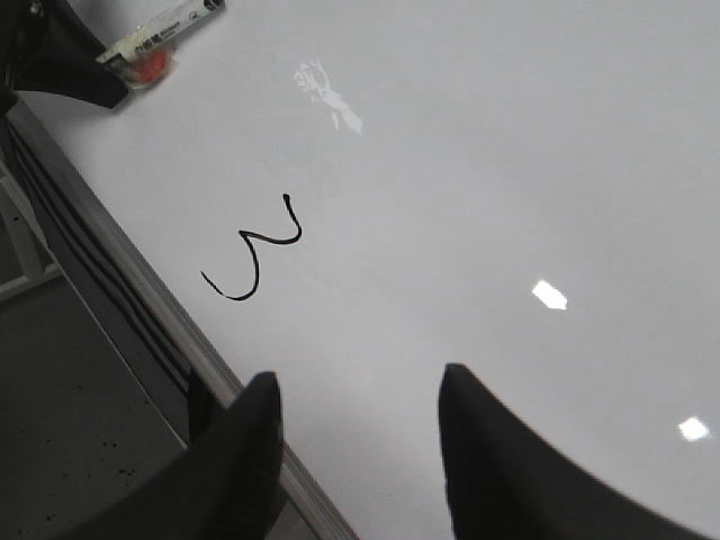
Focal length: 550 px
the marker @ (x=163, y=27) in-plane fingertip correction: 12.9 cm left, 8.5 cm up
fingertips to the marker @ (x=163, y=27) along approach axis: 30.1 cm
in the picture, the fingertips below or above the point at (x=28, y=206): below
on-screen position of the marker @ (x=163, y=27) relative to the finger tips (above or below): above
